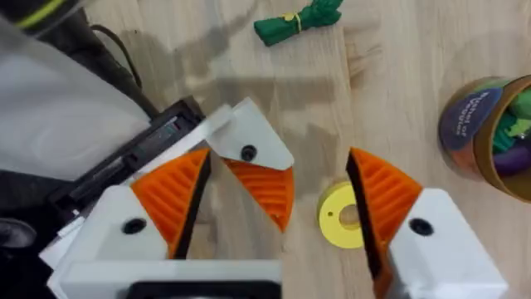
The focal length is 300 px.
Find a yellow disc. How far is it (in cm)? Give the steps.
Location: (342, 235)
Endpoints: (332, 186), (343, 248)
Span in the image = √((343 − 332)² + (248 − 186)²) = 63 px
Real span ≈ 8.5 cm
Depth = focal length × real span / span in the image = 300 × 8.5 / 63 = 40.5 cm
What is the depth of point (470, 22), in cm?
37.5
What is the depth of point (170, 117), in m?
0.179
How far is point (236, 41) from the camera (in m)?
0.357
